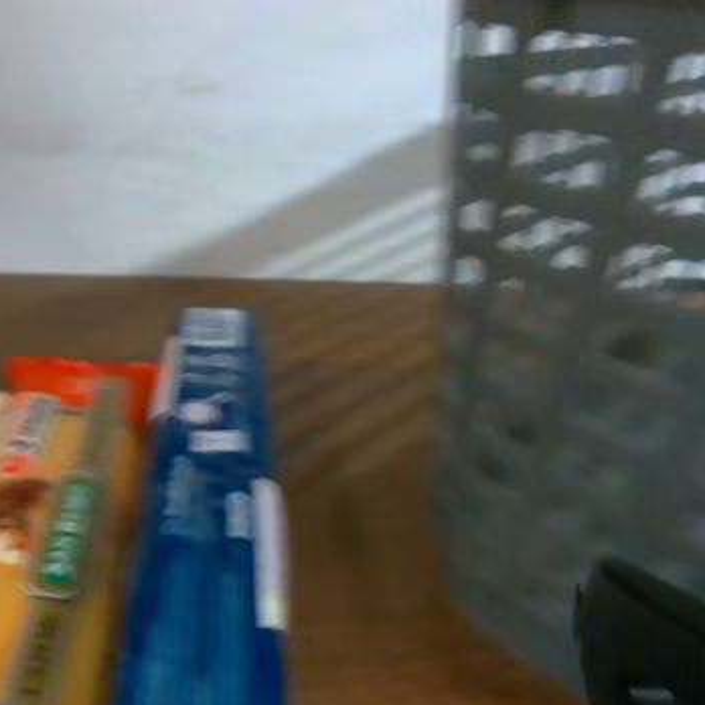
Lining up the fingers on the orange spaghetti pack means moving them 101mm left and 130mm down.
The gripper's remaining advance to be level with the orange spaghetti pack is 126mm.
